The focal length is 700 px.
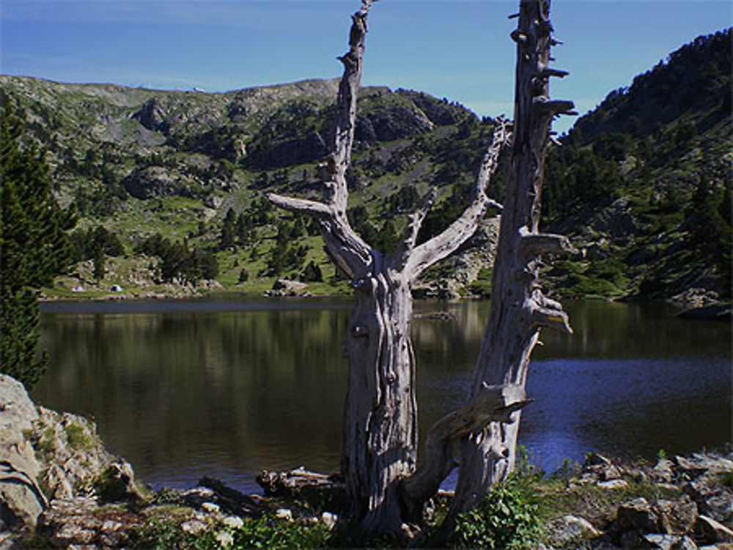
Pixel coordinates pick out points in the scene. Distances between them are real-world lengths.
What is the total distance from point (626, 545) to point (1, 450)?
11.1 m

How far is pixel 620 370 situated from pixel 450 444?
3214 cm

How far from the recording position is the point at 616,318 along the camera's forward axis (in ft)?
240

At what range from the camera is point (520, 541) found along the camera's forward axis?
34.6ft

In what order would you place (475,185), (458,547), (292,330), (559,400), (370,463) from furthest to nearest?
(292,330) → (559,400) → (475,185) → (370,463) → (458,547)

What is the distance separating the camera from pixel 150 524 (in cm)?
1126

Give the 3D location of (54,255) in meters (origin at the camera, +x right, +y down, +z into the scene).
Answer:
(-12.31, -0.75, 27.81)

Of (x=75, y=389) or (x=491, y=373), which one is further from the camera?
(x=75, y=389)

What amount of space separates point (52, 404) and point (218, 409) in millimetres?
7687

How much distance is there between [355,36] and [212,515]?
9.88 meters

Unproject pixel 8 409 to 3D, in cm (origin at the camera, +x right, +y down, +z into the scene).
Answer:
(-751, 281, 1478)

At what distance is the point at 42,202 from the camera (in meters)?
27.9

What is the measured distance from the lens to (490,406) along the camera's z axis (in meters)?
10.9

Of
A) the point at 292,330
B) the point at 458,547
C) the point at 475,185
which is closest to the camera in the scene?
the point at 458,547

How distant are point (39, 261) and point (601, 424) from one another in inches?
907

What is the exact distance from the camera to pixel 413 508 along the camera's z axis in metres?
12.4

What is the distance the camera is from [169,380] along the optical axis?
129 ft

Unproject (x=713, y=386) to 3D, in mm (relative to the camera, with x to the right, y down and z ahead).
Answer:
(17369, 5576, 35250)

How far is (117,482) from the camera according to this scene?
1459cm

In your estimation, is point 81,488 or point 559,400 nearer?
point 81,488

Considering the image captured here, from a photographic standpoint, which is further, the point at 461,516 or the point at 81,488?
the point at 81,488

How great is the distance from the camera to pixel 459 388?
3594cm

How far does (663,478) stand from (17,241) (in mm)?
23127
